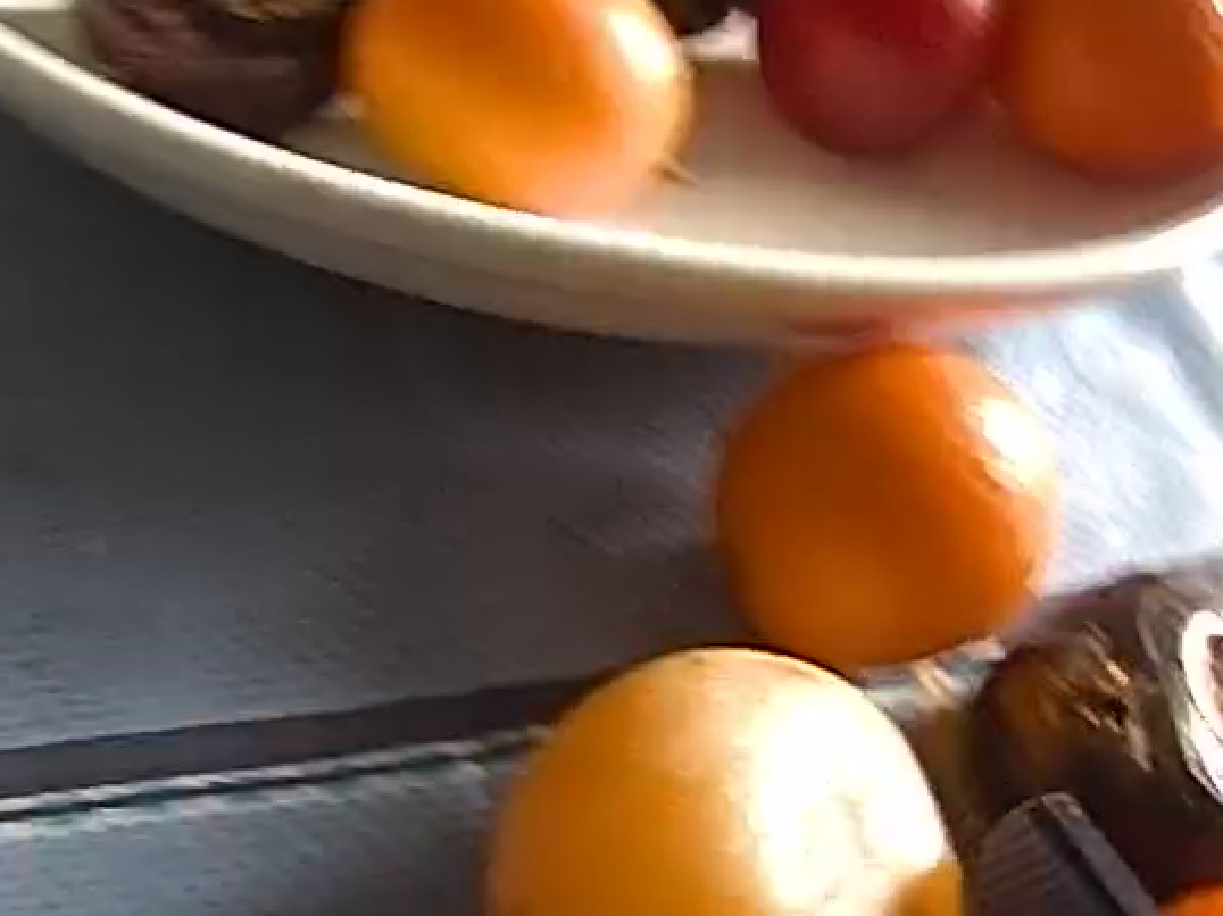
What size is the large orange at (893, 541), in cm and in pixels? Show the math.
Actual size ≈ 3.2 cm
Edges: (856, 351), (917, 657)
Apparent size = √((917 - 856)² + (657 - 351)²) = 312 px
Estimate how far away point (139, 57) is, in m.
0.171
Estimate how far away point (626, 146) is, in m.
0.162
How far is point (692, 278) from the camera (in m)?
0.134
